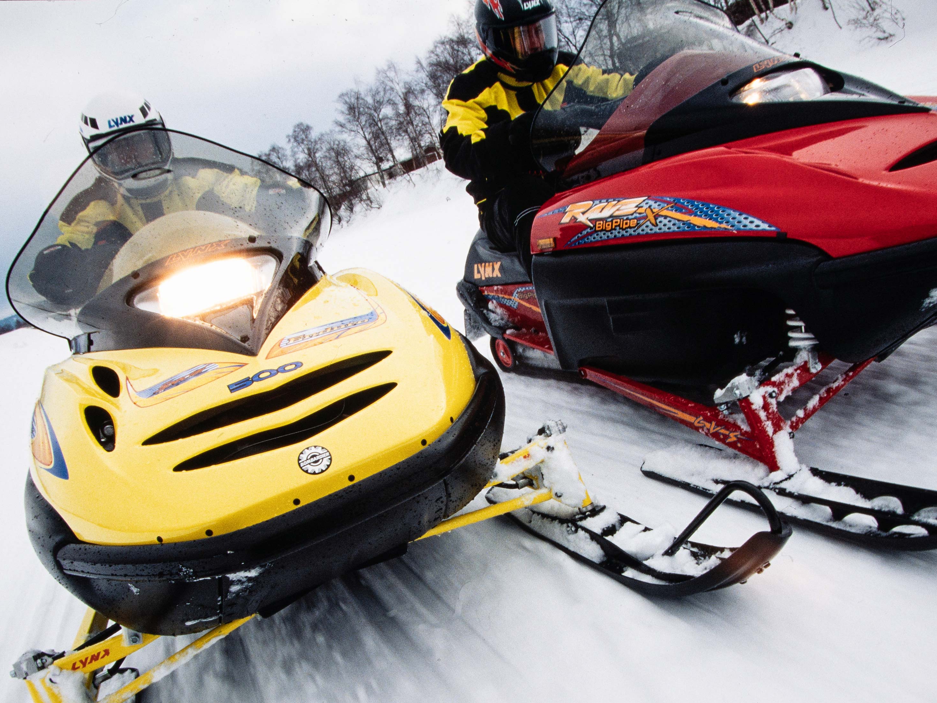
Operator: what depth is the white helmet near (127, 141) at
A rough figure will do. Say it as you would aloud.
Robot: Five feet
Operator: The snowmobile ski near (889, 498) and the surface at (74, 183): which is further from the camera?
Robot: The surface at (74, 183)
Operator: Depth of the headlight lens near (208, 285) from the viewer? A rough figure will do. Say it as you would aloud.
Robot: Five feet
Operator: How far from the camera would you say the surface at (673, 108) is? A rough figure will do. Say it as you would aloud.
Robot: Four feet
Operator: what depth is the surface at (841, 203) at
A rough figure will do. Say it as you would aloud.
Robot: Three feet
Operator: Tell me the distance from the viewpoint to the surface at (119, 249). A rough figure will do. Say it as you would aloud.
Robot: Five feet
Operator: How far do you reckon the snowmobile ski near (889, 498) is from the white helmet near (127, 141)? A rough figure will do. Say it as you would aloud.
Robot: Six feet
